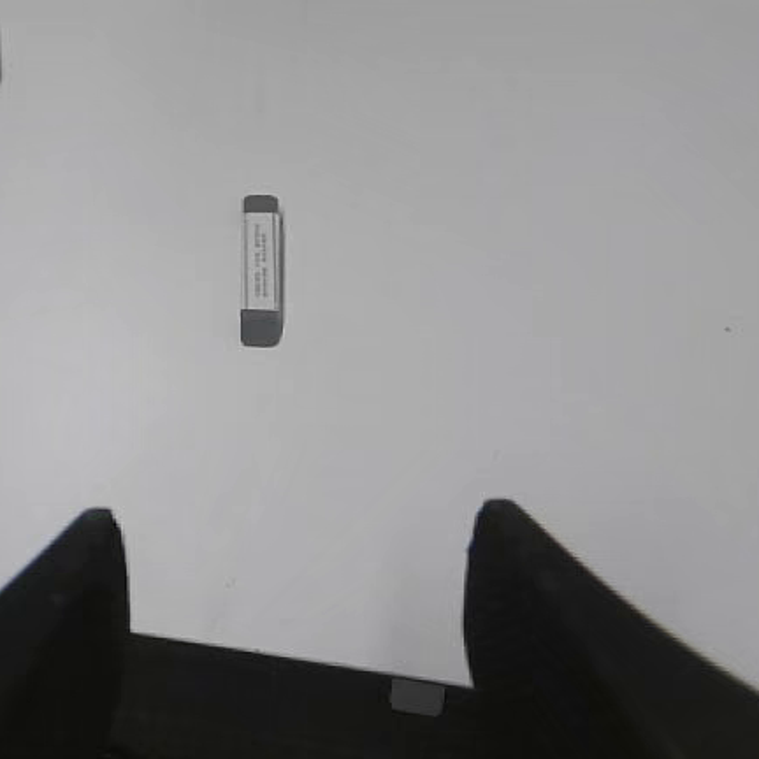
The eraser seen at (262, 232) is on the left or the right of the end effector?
left
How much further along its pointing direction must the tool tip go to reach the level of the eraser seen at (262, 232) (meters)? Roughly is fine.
0.25 m
